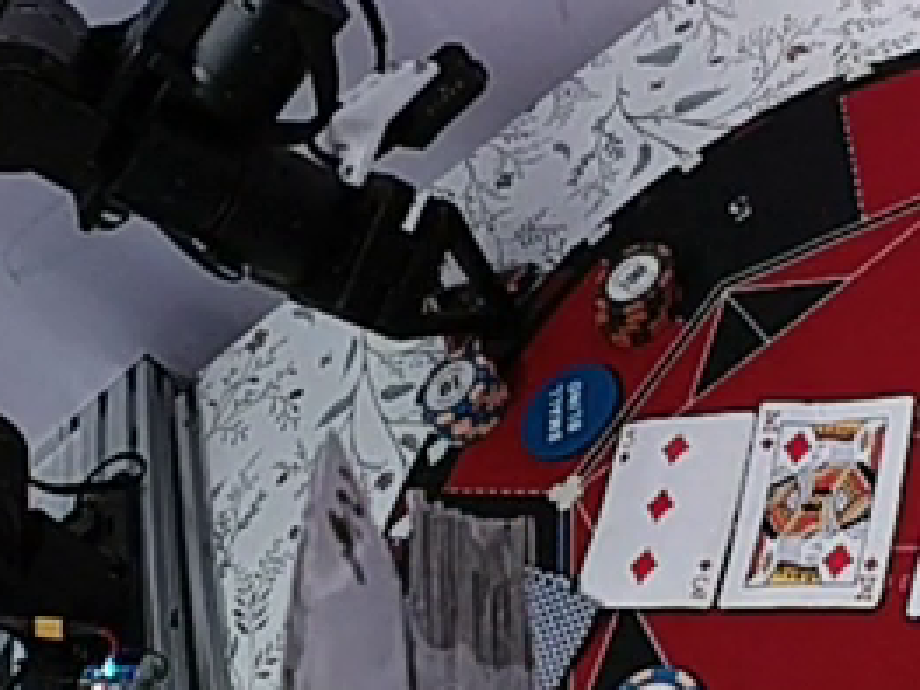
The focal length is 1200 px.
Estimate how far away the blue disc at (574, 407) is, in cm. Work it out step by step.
Physical size ~ 5.0 cm
Opposite edges: (529, 453), (611, 371)
Size in the image = sqrt((611 - 529)**2 + (453 - 371)**2) = 116 px
Distance from the camera = focal length * physical size / size in the image = 1200 * 5.0 / 116 = 51.7 cm
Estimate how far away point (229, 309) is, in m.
0.812
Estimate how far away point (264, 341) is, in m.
0.727
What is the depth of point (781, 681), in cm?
37.4
